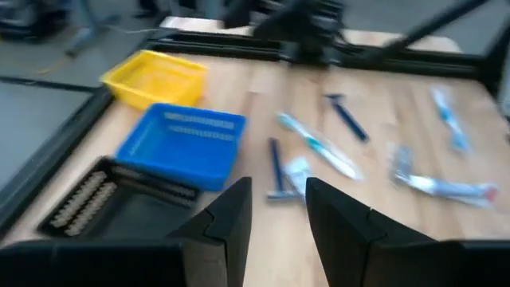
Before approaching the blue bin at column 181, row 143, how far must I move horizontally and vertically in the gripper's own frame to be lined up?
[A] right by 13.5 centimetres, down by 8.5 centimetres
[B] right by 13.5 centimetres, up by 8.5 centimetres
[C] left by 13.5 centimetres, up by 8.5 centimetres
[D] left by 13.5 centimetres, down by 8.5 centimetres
[D]

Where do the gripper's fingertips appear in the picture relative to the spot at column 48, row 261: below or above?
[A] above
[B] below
[A]

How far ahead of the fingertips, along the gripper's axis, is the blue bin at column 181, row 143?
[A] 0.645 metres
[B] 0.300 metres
[B]

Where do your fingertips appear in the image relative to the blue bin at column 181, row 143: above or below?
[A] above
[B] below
[B]

